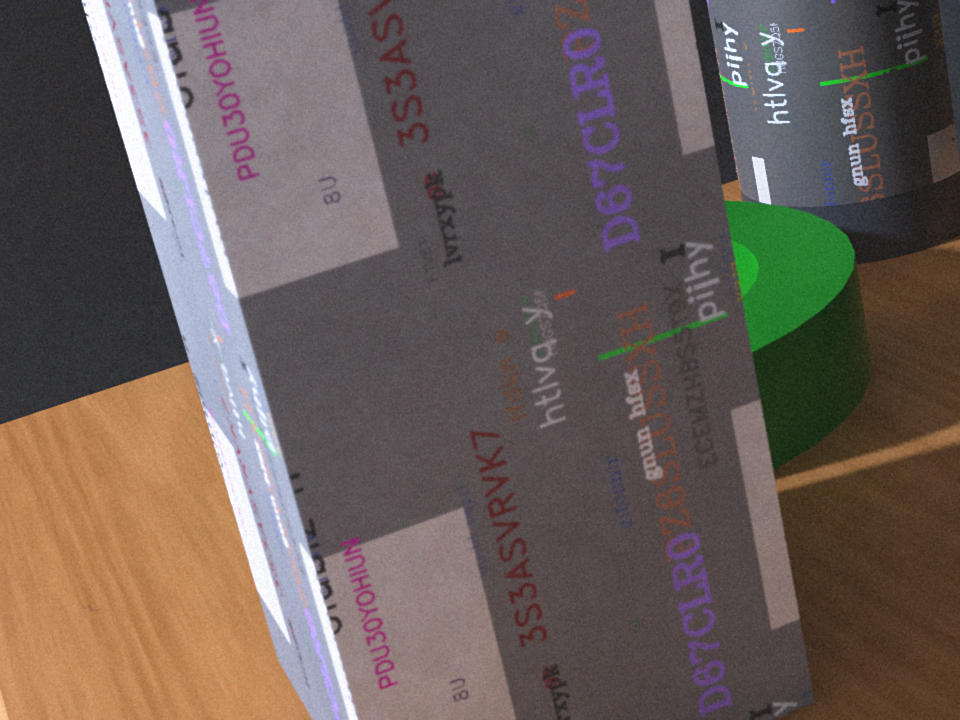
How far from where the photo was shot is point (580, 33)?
0.757 feet

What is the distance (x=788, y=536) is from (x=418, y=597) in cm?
9.8

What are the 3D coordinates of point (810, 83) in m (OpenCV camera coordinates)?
(0.075, -0.063, 0.421)

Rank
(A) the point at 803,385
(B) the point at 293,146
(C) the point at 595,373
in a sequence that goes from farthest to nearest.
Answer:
(A) the point at 803,385
(C) the point at 595,373
(B) the point at 293,146

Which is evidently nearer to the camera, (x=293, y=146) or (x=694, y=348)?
(x=293, y=146)

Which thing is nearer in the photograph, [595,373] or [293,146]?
[293,146]

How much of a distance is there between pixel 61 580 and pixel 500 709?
14.4 centimetres

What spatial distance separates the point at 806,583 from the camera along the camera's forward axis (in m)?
0.305

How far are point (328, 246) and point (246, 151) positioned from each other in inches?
0.62

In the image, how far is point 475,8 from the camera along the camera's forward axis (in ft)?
0.739

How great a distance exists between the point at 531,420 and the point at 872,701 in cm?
7.0

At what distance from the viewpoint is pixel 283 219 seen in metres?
0.224

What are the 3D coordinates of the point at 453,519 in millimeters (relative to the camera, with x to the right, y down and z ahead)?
(-3, 21, 243)

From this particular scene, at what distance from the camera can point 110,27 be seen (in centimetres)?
25.6

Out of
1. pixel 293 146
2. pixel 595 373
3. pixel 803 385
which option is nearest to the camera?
pixel 293 146

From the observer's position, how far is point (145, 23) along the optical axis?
0.224 metres

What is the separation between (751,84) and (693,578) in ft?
0.654

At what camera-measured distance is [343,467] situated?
0.236m

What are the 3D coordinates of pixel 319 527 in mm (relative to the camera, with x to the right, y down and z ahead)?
(-20, 21, 237)

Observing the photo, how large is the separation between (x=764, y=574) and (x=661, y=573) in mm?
16

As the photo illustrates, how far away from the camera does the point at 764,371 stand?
34.0cm

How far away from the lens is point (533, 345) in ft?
0.789
